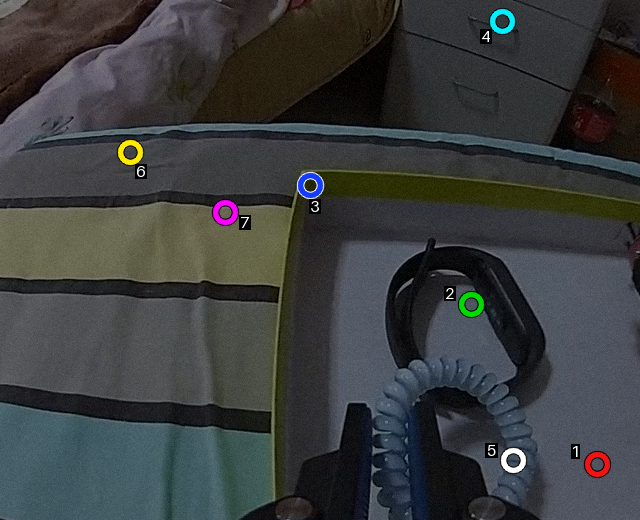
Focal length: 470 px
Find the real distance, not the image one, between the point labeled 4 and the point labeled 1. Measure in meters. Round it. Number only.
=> 0.85
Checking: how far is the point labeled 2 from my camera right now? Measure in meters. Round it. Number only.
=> 0.18
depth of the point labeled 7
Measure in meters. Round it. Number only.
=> 0.21
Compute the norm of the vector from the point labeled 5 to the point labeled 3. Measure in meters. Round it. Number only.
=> 0.13
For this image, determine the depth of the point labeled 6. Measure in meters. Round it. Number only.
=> 0.24
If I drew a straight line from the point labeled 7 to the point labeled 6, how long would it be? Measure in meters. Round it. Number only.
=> 0.08
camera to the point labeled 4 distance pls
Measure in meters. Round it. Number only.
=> 0.77
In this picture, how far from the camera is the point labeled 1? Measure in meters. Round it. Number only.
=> 0.14
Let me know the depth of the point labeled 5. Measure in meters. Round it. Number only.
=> 0.12
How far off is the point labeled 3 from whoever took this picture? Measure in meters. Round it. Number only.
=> 0.19
